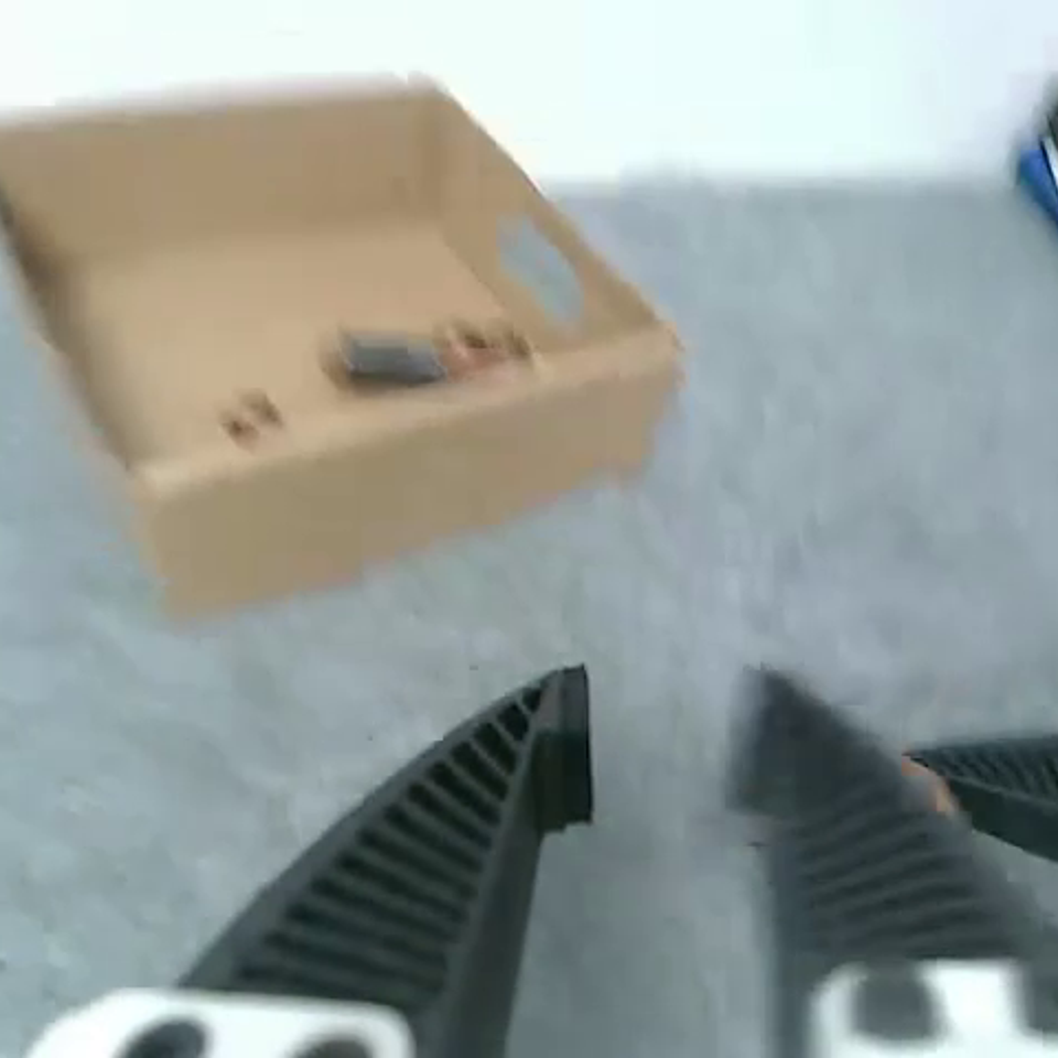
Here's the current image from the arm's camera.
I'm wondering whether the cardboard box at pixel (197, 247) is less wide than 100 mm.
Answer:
No.
